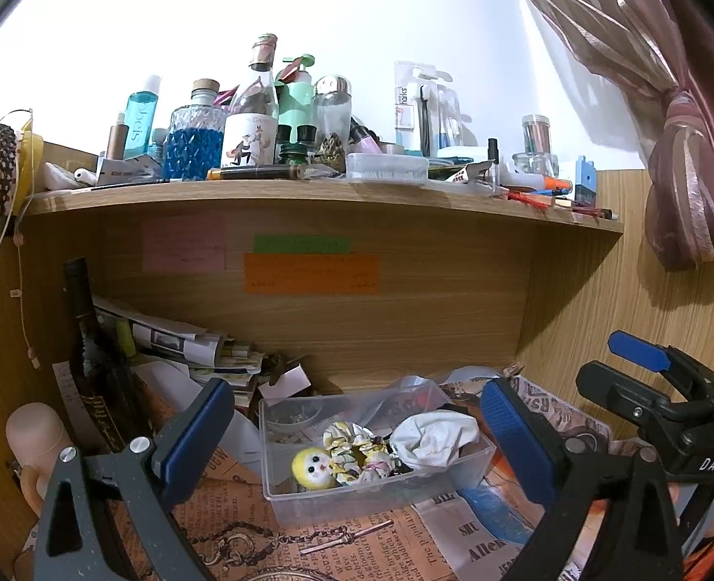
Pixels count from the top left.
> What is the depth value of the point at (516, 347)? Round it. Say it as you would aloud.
fifty-seven centimetres
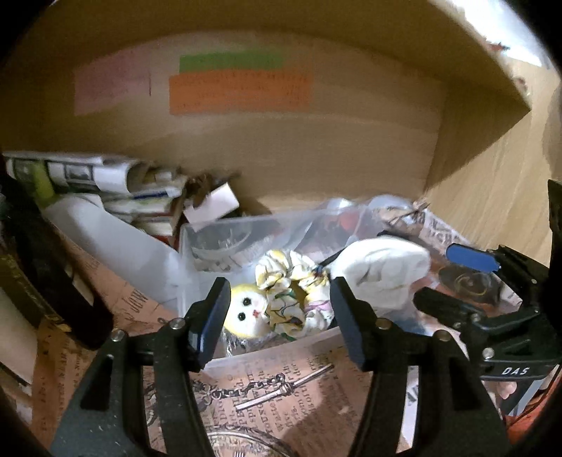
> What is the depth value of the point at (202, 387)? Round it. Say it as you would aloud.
sixteen centimetres
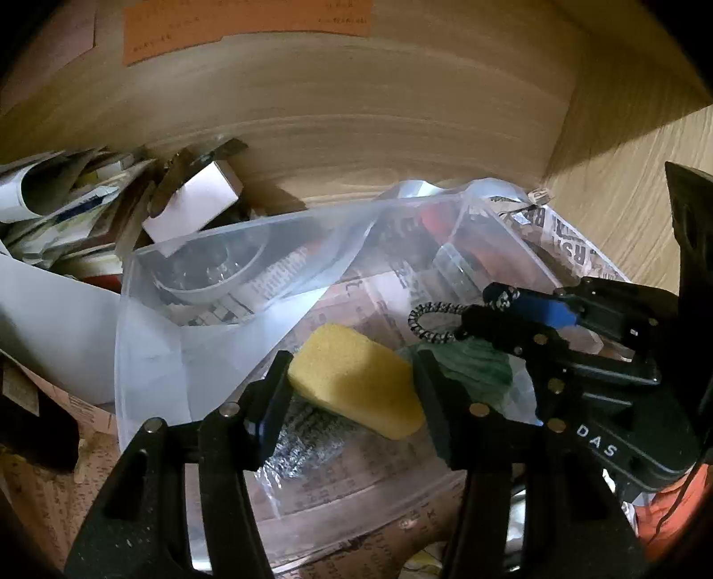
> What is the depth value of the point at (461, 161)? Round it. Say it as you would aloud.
twenty-nine centimetres
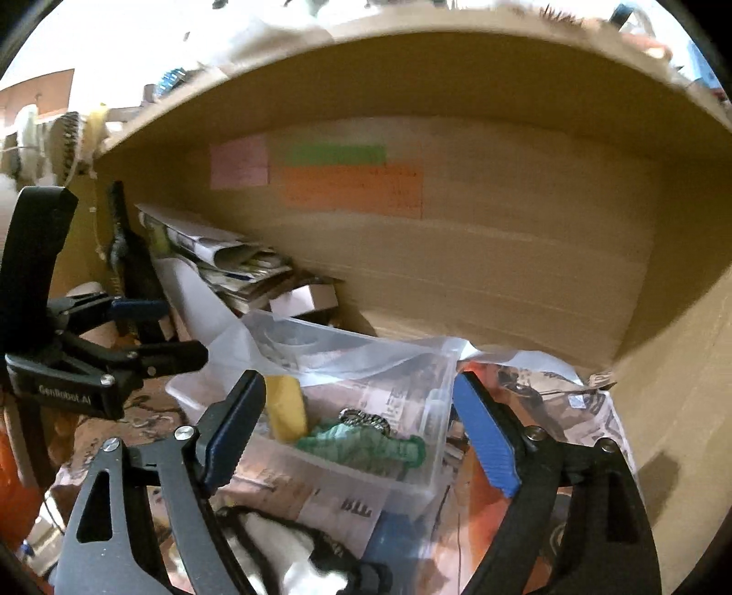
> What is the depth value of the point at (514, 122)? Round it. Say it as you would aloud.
twenty-three centimetres
